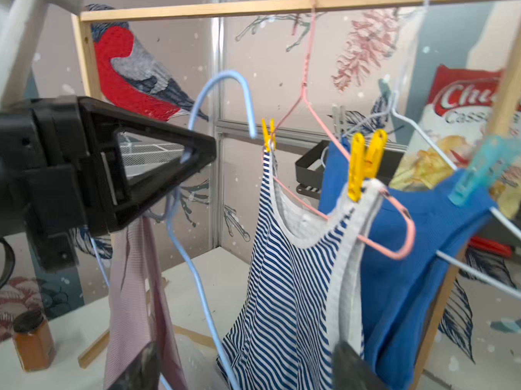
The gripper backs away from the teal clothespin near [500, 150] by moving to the left.
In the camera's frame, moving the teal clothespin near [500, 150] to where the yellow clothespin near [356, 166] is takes 0.097 m to the left, 0.008 m down and 0.020 m forward.
